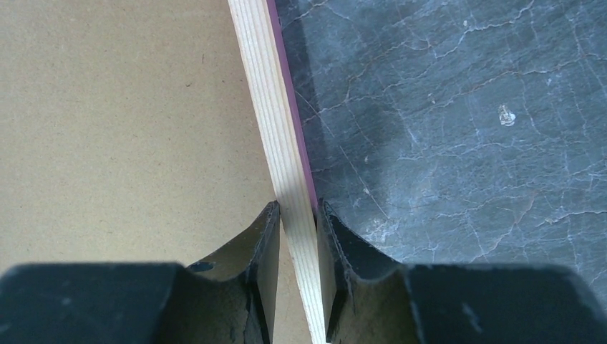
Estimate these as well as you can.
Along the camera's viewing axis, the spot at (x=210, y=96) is 15.3 centimetres out.
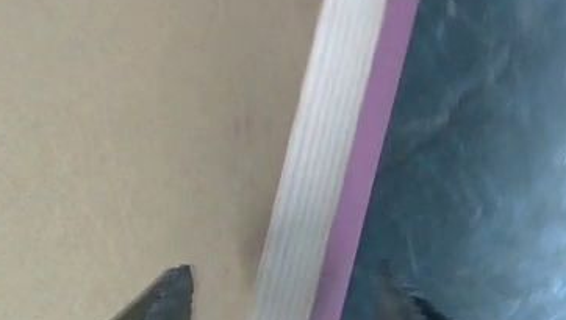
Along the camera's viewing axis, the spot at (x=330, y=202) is 16.3 centimetres out.
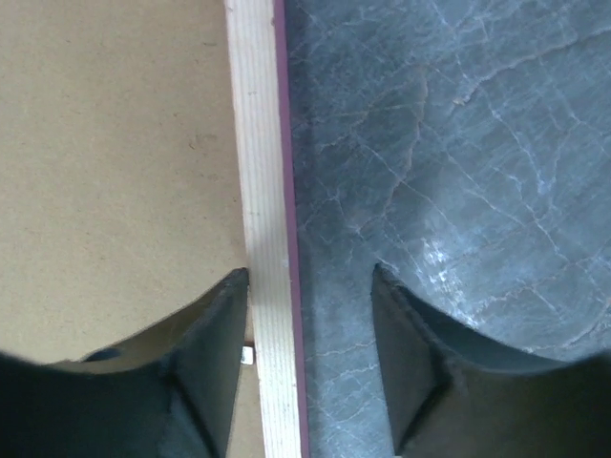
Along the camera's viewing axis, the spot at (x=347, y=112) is 14.9 centimetres out.
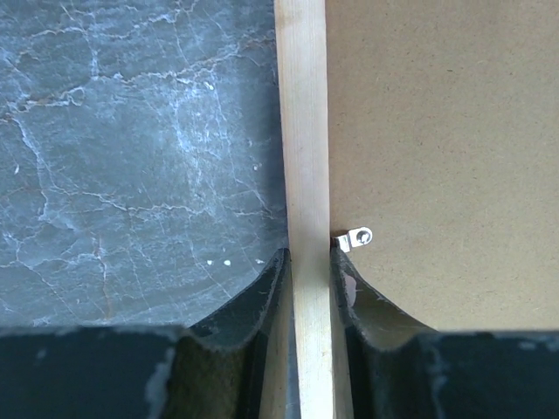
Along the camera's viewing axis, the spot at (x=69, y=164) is 14.7 centimetres out.
